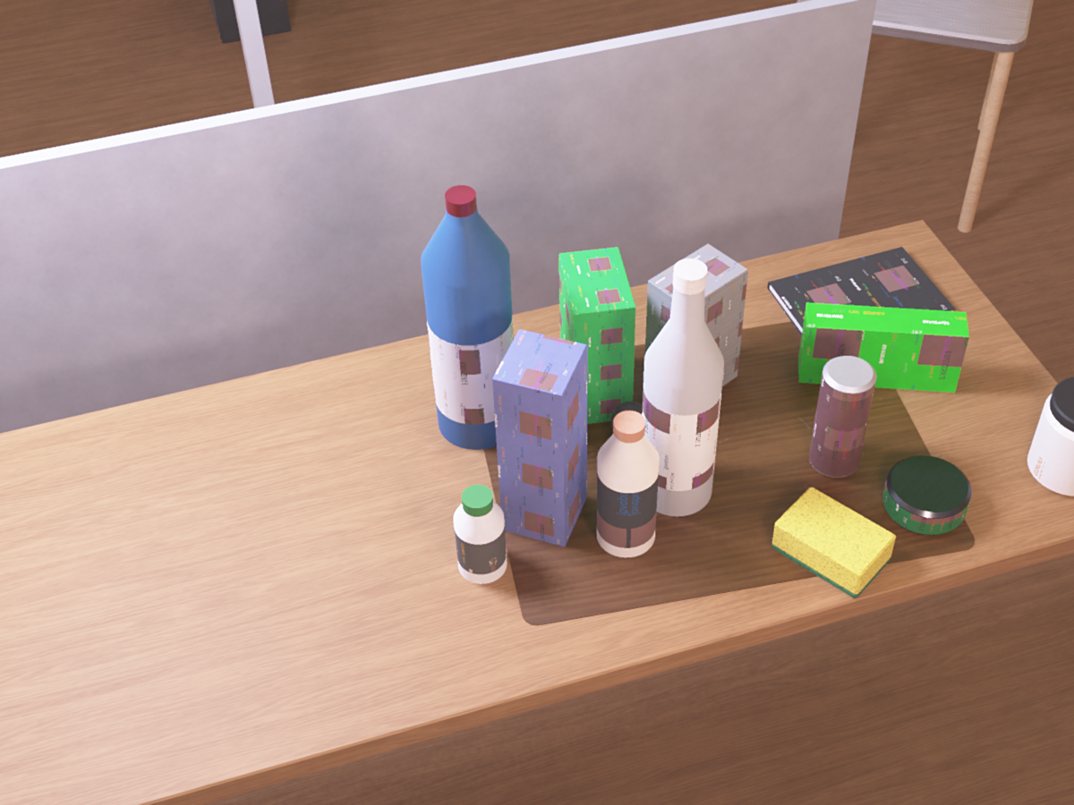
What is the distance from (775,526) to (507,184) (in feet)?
2.100

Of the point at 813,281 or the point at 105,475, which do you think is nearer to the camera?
the point at 105,475

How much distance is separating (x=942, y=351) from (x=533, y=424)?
0.498m

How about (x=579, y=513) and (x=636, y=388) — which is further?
(x=636, y=388)

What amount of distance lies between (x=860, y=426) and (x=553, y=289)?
63.8 cm

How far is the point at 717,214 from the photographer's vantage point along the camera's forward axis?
198.5 centimetres

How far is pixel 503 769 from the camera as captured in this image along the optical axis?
215.5 cm

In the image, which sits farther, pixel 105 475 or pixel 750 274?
pixel 750 274

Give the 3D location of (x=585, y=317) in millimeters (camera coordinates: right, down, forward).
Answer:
(50, -87, 1461)

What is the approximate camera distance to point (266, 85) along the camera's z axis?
2732 mm

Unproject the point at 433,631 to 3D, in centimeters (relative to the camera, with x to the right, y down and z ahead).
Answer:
(-10.0, 22.2, 138.7)

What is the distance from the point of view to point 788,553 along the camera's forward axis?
1432mm

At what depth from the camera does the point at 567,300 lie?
1492 mm

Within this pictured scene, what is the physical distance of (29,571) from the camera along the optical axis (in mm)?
1452

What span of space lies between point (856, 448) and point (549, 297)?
632 mm

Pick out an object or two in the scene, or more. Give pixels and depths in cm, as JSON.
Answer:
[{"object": "bottle", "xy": [684, 396], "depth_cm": 135.5}, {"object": "can", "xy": [926, 495], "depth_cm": 144.6}]

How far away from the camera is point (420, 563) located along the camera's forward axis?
1.446 meters

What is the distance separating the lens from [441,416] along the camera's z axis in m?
1.544
